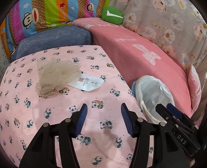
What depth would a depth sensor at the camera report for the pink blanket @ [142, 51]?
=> 47.2 cm from the camera.
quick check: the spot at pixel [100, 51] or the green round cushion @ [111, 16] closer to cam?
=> Going with the spot at pixel [100, 51].
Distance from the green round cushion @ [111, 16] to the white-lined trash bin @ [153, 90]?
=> My estimate is 114.1 cm.
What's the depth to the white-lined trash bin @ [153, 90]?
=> Somewhere near 40.3 cm.
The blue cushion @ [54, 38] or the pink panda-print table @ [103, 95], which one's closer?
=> The pink panda-print table is nearer the lens.
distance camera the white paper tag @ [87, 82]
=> That's 25.9 cm.
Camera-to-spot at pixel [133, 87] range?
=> Depth: 33.8 cm.
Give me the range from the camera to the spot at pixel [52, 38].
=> It's about 45.4 cm away.
